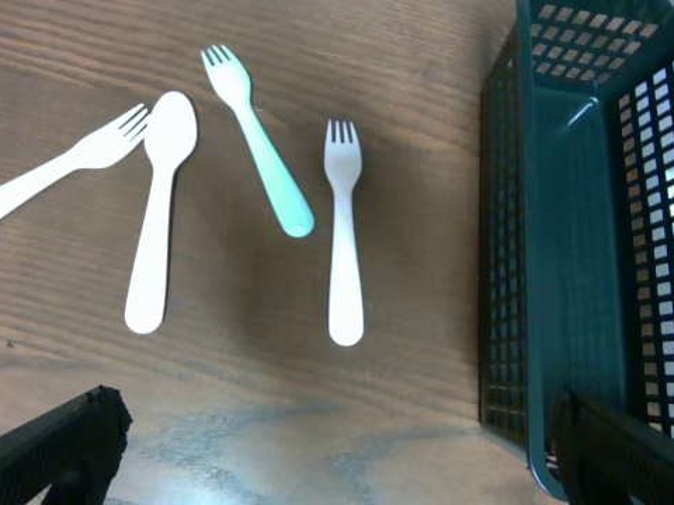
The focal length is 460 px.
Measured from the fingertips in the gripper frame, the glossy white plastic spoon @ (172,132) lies 0.110 meters left, 0.010 meters up and 0.243 meters forward.
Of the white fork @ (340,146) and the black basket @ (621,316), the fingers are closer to the white fork.
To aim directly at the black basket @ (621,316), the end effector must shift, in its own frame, down.
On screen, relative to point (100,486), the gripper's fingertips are higher.
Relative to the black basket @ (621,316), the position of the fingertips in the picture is lower.
